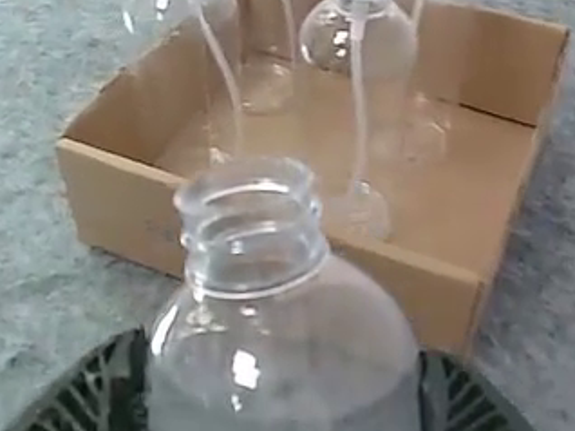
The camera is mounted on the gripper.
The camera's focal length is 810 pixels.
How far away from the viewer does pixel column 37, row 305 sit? I'd say 29.3 cm.
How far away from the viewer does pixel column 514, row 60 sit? I'd say 35.9 cm.
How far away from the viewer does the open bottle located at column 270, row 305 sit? I'd say 12.1 cm.
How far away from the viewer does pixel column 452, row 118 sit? I'd say 37.3 cm.
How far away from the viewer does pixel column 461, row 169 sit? I'd say 35.3 cm.
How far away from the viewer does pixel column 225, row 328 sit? I'd say 12.1 cm.
